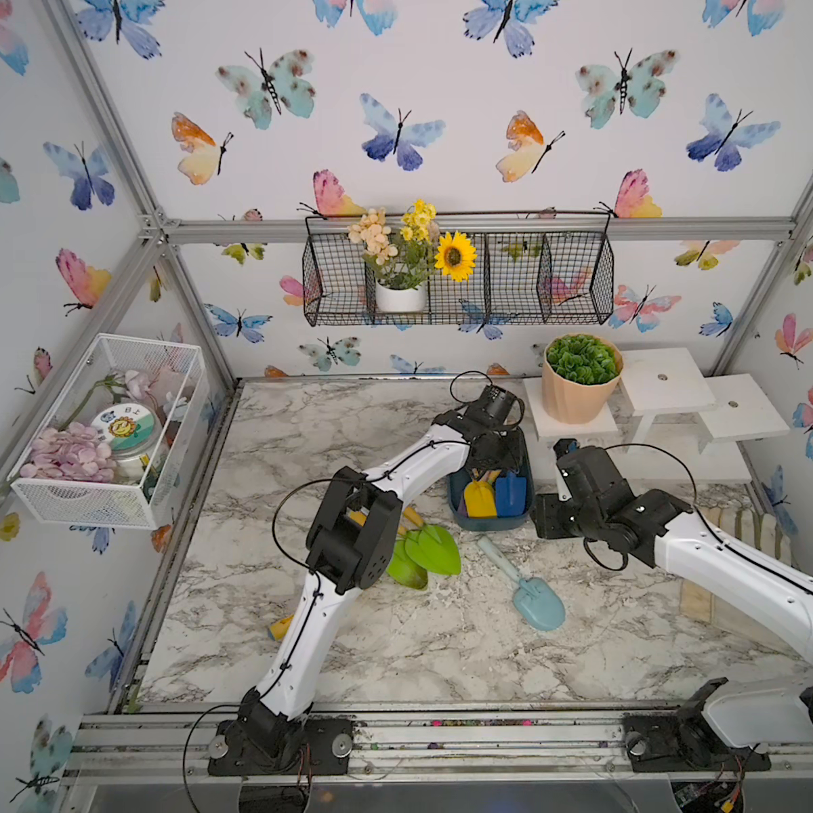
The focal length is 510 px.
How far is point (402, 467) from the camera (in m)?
0.652
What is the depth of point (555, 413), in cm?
92.4
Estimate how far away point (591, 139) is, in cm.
85.6
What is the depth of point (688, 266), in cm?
103.8
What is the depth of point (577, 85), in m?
0.799
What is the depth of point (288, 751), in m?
0.658
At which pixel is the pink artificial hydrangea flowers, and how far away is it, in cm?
(76, 451), 60.9 cm
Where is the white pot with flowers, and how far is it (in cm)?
(410, 248), 88.3 cm
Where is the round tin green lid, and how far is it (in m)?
(132, 431), 0.665 m
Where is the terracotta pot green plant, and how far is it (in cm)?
(582, 371), 85.2 cm
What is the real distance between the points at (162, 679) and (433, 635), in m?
0.440
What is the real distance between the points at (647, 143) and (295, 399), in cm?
87.4
